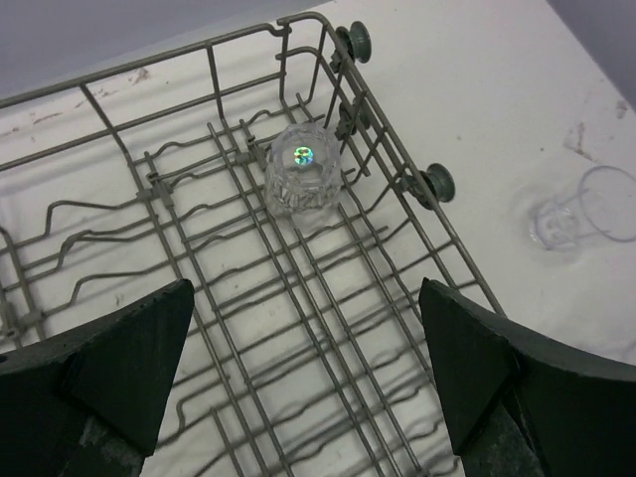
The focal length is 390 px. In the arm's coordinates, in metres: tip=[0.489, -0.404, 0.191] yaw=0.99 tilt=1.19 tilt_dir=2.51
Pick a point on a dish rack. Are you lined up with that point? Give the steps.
Dish rack: pixel (303, 378)
Going straight down, the gripper lands at: (280, 342)
Gap right in the picture: about 0.018 m
Gap up in the picture: about -0.026 m
Picture right, in the arm's axes = (cos(yaw), sin(yaw)) = (cos(0.99), sin(0.99)) = (0.549, 0.836)
Picture up, in the arm's axes = (-sin(yaw), cos(yaw)) = (-0.836, 0.549)
Move = gap right * picture right + gap up * picture up = 0.018 * (0.549, 0.836) + (-0.026) * (-0.836, 0.549) = (0.032, 0.001) m
Goal = tip + move = (0.489, -0.404) + (0.032, 0.001) = (0.521, -0.403) m
Distance to move = sqrt(0.032^2 + 0.001^2) = 0.032 m
Lined up (within 0.02 m)? 0.032 >= 0.02, so no
